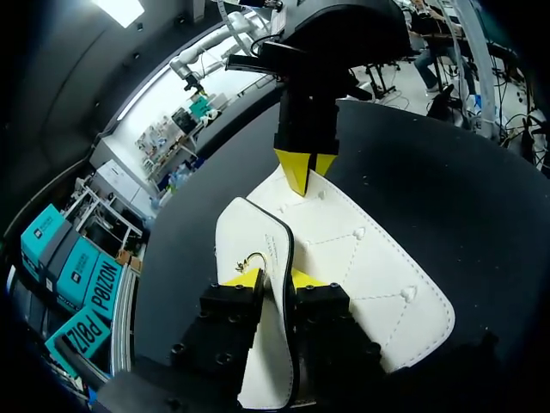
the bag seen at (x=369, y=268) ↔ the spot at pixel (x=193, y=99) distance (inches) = 191.4
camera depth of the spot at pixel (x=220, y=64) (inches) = 62.9
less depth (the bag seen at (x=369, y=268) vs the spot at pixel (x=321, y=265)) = bag seen at (x=369, y=268)
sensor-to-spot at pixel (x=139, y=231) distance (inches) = 111.2
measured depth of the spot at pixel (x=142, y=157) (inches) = 146.8
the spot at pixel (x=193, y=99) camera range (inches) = 142.5
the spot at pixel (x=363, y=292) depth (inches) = 3.4
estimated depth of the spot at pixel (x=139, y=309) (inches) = 11.9
